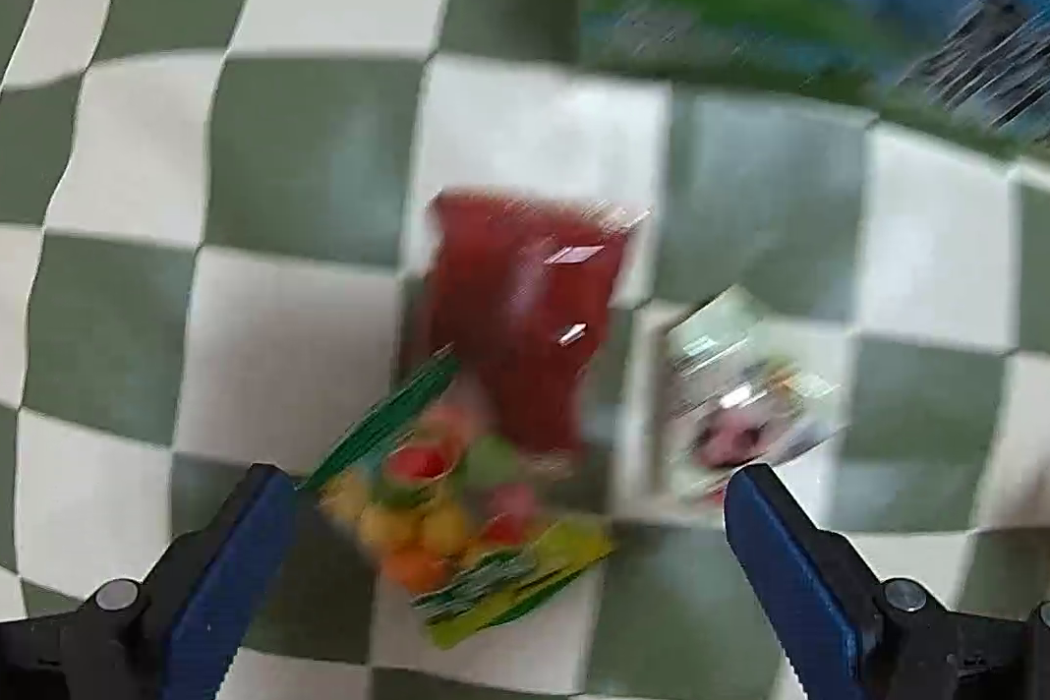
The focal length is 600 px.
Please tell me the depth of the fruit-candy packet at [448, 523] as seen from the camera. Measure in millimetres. Roughly 178mm from the viewpoint.
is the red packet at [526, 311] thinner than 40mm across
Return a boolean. False
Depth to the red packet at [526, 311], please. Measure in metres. The depth is 0.181m.
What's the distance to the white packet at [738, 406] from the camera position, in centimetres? Somewhere near 17.9cm.
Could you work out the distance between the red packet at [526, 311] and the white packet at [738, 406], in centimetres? I get 7.4cm.
